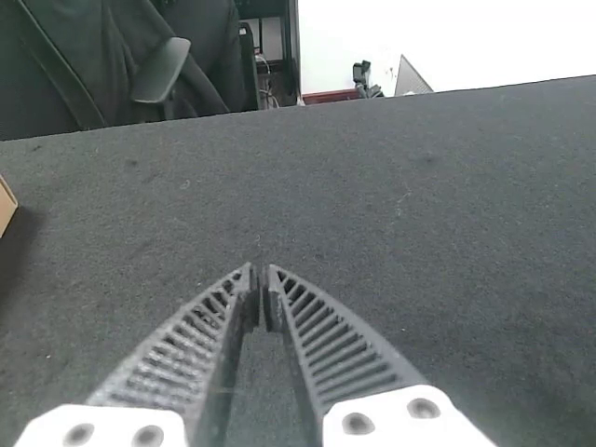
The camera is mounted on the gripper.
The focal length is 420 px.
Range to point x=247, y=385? The depth is 21.8 centimetres.
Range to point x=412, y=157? The depth is 35.4 centimetres.
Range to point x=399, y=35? The depth is 151.9 centimetres.
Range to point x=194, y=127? The depth is 40.8 centimetres.
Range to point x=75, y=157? The depth is 37.9 centimetres.
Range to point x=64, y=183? The depth is 35.2 centimetres.
